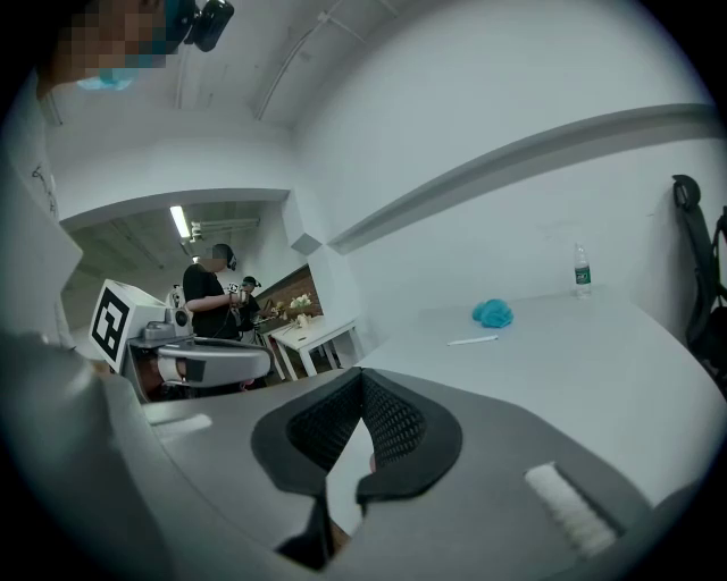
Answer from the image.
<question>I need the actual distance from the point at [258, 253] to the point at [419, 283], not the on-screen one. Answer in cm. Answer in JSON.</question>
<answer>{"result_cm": 360.0}</answer>
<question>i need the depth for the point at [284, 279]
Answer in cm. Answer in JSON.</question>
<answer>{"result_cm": 280.5}</answer>
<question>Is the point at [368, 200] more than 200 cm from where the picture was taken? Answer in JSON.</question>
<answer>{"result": false}</answer>
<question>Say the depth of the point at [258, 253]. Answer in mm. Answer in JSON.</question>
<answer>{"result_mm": 3408}</answer>
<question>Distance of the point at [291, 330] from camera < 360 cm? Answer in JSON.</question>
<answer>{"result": true}</answer>
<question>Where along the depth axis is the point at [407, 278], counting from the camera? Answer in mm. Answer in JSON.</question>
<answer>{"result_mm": 1223}</answer>
